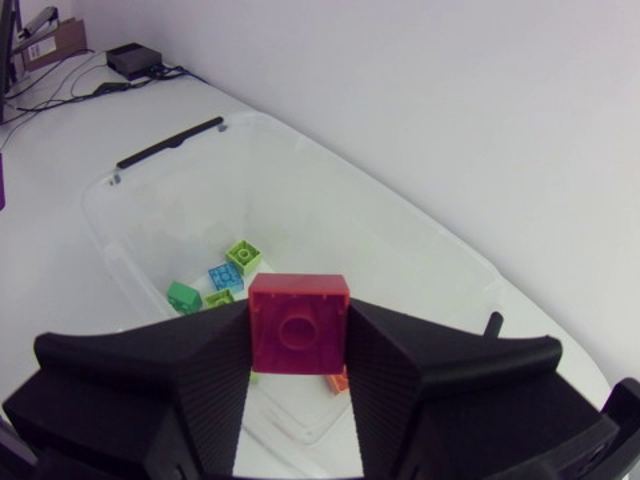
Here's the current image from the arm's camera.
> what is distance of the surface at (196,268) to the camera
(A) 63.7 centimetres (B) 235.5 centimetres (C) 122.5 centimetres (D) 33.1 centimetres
D
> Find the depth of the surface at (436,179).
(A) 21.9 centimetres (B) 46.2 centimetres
B
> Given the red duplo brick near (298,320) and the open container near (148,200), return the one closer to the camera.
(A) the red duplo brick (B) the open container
A
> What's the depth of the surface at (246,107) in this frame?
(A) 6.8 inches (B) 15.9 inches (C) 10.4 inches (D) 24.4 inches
D
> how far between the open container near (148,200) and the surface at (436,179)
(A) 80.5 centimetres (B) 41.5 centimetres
B
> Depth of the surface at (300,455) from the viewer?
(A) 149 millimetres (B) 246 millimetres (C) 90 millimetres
B
